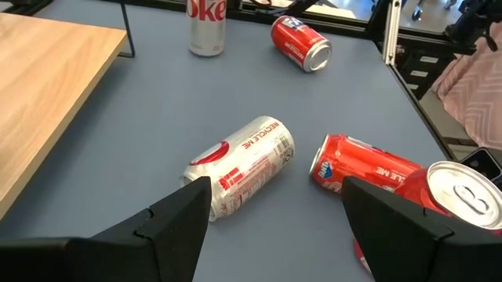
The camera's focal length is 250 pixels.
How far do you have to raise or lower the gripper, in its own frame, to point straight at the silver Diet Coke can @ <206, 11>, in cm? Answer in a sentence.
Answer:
In the end effector's frame, the vertical correction needed to align with the silver Diet Coke can @ <206, 11> is 11.6 cm up.
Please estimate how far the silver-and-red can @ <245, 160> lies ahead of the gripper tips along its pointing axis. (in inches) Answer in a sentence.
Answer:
In the gripper's forward direction, the gap from the tips to the silver-and-red can @ <245, 160> measures 4.9 in.
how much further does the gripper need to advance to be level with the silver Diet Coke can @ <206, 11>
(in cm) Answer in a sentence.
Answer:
Along the gripper's pointing direction, the silver Diet Coke can @ <206, 11> lies ahead of the fingertips by 35.0 cm.
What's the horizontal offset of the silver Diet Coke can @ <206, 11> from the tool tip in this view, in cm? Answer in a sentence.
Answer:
For the fingers to line up with the silver Diet Coke can @ <206, 11>, the hand should shift 8.5 cm left.
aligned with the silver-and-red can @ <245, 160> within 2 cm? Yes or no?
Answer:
no
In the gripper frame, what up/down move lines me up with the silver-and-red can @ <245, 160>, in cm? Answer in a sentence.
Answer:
The gripper's vertical error to the silver-and-red can @ <245, 160>, expressed in its own frame, is 4.2 cm down.
